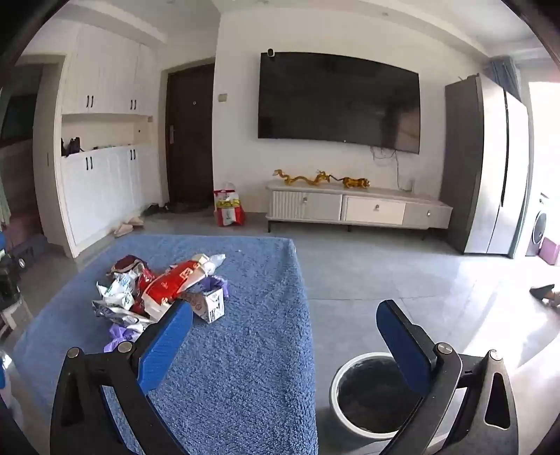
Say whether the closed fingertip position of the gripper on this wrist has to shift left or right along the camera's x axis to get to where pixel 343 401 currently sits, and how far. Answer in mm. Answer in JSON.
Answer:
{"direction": "right", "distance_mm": 160}

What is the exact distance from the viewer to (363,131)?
5.541 feet

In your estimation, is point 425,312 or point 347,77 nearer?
point 425,312

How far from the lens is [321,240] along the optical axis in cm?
175.3

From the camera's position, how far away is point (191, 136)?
7.981 ft

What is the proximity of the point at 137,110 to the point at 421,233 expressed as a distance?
3593 mm

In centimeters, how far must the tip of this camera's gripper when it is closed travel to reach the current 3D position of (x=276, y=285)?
28.6

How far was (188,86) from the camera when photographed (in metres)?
2.148

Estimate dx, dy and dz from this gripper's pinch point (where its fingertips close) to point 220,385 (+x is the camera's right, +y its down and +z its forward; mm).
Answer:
(-80, 145, 84)

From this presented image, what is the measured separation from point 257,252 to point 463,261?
1860 mm

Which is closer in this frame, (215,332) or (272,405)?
(272,405)

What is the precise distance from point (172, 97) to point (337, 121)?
2280 millimetres

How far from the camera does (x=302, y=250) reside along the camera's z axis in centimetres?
158.2

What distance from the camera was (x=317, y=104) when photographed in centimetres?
162.3

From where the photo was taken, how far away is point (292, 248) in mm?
559

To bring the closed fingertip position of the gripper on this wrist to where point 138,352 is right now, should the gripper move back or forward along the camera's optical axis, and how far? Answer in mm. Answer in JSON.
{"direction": "back", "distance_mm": 66}

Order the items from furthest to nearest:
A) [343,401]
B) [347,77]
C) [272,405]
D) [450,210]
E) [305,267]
[450,210] > [347,77] > [305,267] > [343,401] > [272,405]

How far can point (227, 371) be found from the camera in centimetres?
23.5

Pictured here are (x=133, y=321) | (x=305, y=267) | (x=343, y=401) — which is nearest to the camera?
(x=133, y=321)

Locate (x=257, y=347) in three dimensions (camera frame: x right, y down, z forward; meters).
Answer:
(-0.039, 0.154, 0.277)

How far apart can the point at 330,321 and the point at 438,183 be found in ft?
6.367

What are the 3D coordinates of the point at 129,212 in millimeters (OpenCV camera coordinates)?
(-1896, -313, 2128)

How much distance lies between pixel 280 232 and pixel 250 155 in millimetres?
785

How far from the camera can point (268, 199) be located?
1.776 meters

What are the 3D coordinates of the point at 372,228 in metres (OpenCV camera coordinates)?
(0.864, -0.097, 2.007)

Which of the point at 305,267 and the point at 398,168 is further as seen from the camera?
the point at 398,168

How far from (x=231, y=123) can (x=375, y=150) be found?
1.391m
